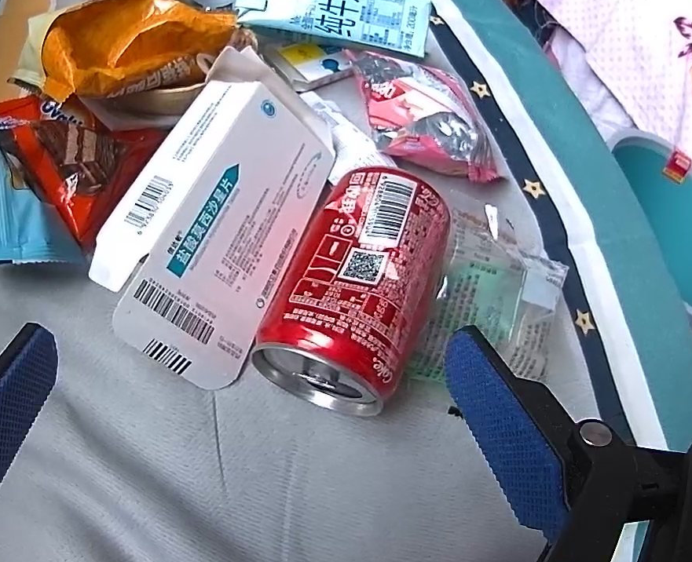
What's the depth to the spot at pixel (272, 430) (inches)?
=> approx. 7.6 inches
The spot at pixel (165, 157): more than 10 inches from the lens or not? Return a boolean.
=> false
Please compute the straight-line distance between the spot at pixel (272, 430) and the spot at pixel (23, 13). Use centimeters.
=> approx. 35.7 centimeters
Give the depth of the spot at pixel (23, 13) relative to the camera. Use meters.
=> approx. 0.273 meters
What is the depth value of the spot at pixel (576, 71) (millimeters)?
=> approx. 656 millimeters
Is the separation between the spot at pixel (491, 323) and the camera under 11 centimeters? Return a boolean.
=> false
